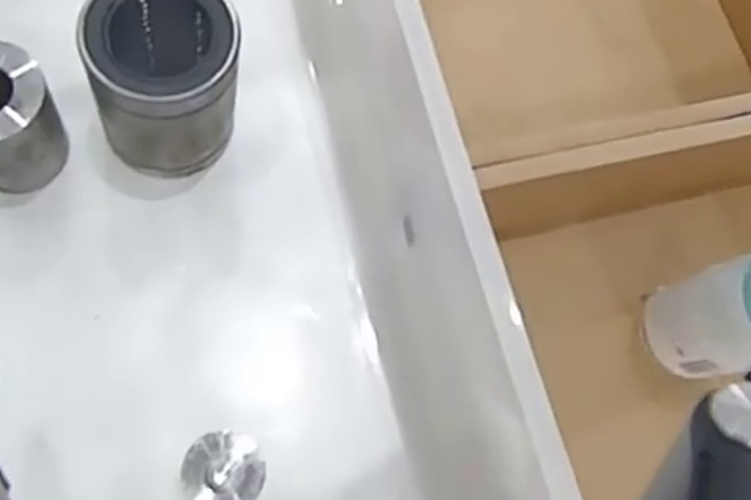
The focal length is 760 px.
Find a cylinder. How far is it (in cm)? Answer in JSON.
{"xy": [158, 35], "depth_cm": 25.9}
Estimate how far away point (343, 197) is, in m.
0.308
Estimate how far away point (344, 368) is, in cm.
28.8
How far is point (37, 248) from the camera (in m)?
0.284
